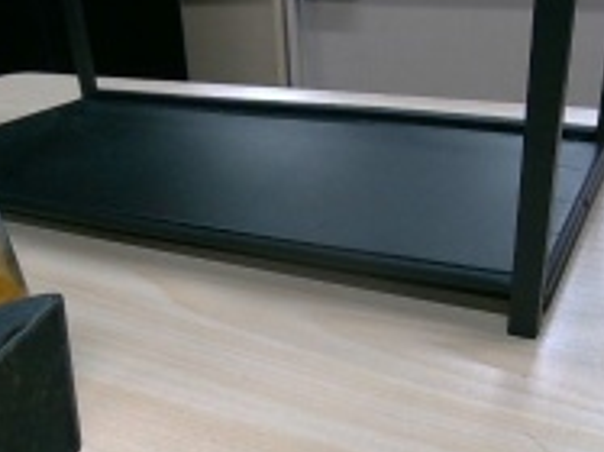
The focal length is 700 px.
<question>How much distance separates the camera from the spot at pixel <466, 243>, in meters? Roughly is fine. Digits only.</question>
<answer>0.33</answer>
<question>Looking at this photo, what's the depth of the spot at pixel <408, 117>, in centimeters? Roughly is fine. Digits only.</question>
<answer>53</answer>
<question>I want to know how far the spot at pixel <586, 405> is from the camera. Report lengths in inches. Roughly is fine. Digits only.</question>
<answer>9</answer>
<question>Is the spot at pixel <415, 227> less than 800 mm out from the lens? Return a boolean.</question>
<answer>true</answer>
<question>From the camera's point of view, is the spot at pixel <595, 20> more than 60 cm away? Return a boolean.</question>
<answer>true</answer>
